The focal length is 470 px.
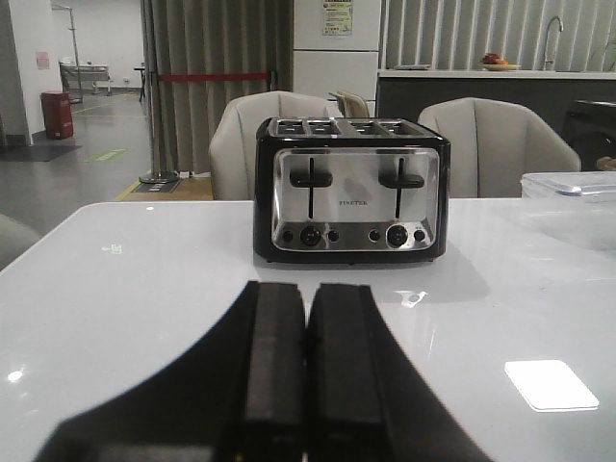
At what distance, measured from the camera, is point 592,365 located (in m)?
0.445

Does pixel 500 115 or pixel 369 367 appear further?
pixel 500 115

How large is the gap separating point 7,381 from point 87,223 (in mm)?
423

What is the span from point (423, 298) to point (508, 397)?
0.577ft

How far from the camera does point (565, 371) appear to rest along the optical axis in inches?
17.20

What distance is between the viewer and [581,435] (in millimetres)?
361

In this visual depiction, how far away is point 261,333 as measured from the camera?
92 millimetres

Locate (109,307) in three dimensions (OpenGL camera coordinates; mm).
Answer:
(-224, -110, -533)

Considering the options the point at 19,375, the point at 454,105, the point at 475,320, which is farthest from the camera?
the point at 454,105

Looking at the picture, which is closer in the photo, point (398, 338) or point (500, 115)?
point (398, 338)

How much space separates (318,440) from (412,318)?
0.472 metres

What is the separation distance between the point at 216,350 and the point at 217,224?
73.4 cm

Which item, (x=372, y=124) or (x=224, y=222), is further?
(x=224, y=222)

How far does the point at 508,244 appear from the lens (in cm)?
74.0

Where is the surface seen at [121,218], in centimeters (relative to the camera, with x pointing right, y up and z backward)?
(-32.4, -1.6, -82.3)

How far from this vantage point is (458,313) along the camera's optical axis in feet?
1.751

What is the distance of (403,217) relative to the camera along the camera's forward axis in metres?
0.633

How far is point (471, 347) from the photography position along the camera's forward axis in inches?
18.49

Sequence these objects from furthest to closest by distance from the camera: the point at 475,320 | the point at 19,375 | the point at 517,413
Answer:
the point at 475,320 → the point at 19,375 → the point at 517,413

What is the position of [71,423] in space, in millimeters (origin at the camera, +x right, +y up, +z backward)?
(-31, -28, -62)

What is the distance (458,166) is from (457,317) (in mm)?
1059

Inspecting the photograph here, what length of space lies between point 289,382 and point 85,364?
423mm

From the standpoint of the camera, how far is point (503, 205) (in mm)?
943
